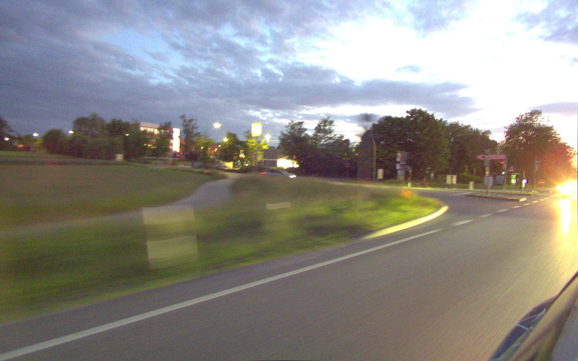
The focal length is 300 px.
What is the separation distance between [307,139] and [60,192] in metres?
47.3

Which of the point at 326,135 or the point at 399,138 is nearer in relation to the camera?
the point at 399,138

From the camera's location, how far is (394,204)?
12.9 metres

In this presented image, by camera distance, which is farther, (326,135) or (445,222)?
(326,135)

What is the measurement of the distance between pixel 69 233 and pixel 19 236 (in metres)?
0.71

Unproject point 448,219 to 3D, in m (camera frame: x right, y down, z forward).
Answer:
(5.79, 1.46, 10.63)

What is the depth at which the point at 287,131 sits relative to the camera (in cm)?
6464

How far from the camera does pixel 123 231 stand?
6686 millimetres

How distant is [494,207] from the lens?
49.0 ft

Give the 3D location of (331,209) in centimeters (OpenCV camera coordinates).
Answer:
(181, 122, 1154)

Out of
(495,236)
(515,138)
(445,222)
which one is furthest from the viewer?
(515,138)

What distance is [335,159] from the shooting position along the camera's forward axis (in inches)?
2612

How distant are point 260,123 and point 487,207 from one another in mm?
47996

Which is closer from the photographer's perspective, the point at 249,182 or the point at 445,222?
the point at 445,222

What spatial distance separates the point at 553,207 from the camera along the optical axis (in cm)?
1533

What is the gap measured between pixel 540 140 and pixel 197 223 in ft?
274

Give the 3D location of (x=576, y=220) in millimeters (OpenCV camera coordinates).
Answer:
(10183, 1480, 10454)

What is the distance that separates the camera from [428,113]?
5162cm

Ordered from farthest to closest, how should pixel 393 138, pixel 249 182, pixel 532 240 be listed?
pixel 393 138
pixel 249 182
pixel 532 240

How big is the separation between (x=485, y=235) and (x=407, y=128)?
45403 mm

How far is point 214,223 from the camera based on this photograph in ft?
25.0

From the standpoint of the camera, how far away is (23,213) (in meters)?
9.83

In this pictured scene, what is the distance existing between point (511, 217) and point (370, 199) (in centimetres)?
555
